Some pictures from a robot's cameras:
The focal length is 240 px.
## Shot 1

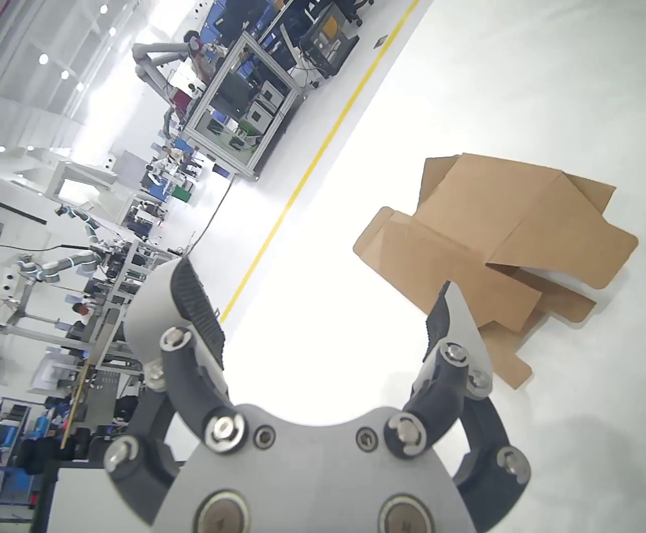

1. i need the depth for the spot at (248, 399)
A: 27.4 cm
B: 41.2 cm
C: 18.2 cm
B
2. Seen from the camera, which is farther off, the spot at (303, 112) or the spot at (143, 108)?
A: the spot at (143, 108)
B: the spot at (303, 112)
A
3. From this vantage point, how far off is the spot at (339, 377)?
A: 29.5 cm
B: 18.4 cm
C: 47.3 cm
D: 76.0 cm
A
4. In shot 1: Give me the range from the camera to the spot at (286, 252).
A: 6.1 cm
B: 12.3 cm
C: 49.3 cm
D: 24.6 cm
C
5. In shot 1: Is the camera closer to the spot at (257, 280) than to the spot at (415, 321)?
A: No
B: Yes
A
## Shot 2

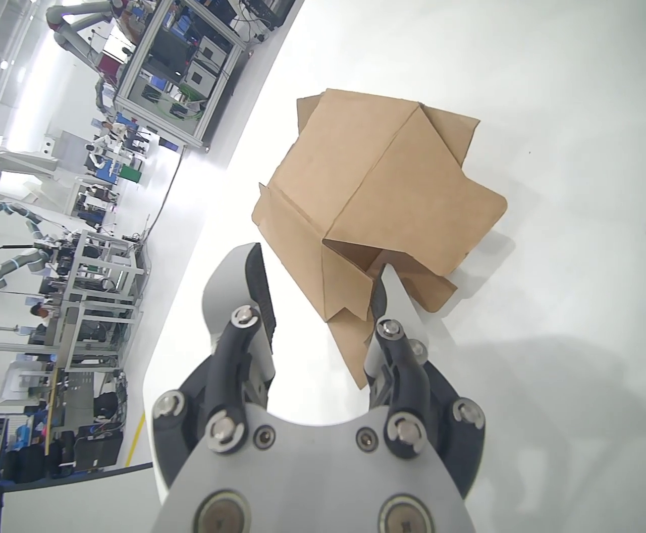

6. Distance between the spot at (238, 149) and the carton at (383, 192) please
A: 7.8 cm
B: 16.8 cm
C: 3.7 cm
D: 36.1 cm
D
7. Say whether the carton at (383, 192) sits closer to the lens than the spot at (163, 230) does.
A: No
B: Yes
B
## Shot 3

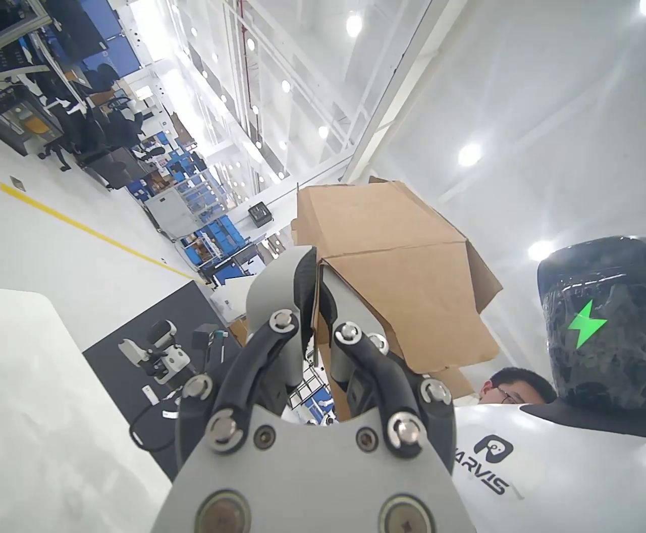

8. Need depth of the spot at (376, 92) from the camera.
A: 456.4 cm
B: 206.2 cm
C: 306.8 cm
A
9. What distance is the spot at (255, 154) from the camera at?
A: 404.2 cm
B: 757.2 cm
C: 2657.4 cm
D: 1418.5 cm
B
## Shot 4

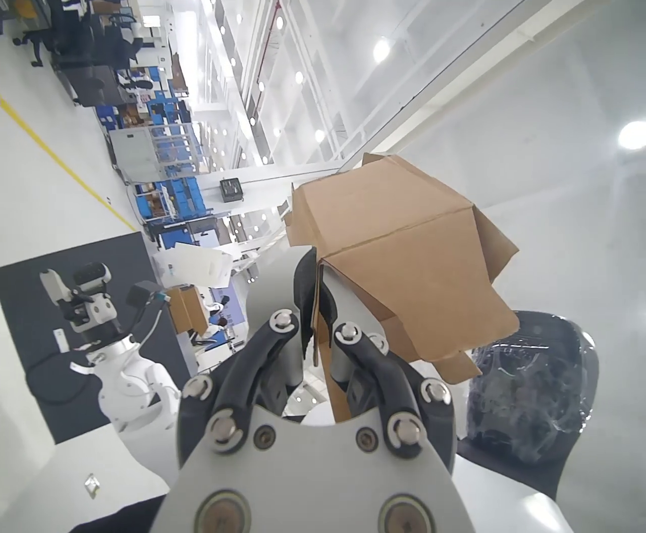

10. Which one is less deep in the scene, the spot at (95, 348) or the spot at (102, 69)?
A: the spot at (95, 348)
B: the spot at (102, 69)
A
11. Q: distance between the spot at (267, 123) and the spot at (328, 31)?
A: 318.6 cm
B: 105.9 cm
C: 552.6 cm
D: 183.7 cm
A
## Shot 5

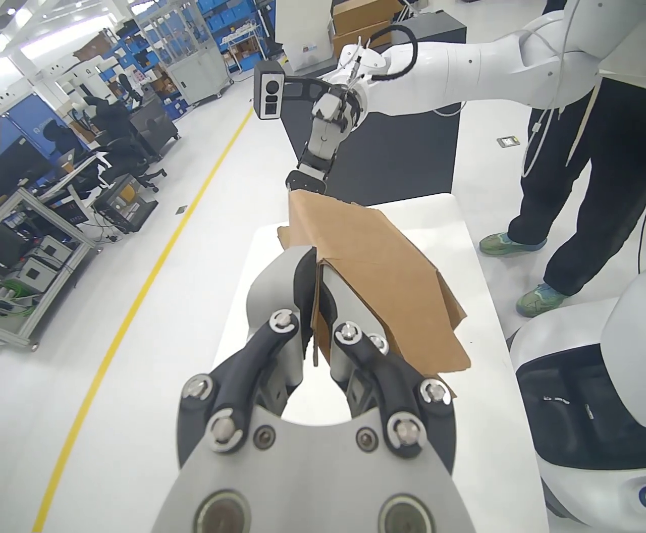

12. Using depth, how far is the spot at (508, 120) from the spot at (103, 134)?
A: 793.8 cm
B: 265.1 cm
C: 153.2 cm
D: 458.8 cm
D
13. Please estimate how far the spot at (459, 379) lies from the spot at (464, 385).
1.0 cm.
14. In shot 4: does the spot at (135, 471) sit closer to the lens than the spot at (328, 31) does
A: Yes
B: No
A
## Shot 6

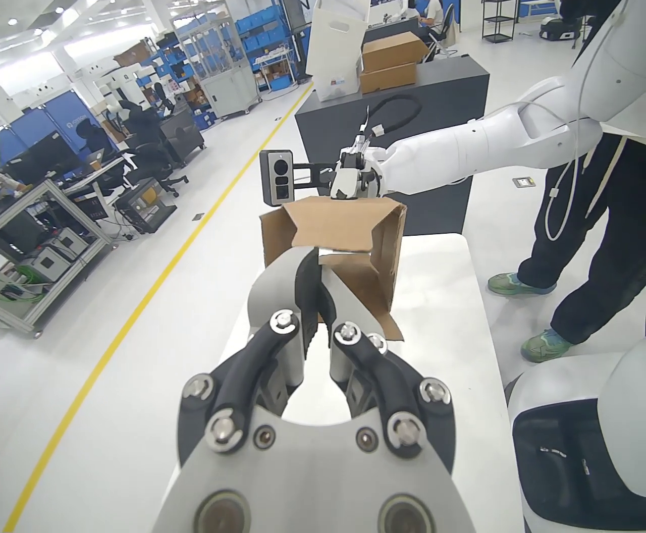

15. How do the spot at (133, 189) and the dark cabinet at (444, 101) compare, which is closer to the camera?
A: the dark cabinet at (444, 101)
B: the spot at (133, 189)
A
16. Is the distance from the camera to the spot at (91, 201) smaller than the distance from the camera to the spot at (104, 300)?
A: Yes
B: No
B
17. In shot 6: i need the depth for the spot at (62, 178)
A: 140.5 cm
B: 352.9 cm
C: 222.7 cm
C
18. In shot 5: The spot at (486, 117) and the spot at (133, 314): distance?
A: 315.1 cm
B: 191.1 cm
A
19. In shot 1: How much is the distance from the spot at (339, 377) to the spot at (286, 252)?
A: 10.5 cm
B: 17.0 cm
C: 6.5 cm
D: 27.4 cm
D
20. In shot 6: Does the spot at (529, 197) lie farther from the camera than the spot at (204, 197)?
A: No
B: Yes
A
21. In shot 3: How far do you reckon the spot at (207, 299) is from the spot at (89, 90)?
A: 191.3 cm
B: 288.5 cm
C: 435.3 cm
B
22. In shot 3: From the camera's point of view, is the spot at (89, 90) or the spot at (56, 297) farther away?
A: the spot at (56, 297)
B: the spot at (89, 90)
B
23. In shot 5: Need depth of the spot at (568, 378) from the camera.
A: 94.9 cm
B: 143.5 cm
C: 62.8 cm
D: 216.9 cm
C
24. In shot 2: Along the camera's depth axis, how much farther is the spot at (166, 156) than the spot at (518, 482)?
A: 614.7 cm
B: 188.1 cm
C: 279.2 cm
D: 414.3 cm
D
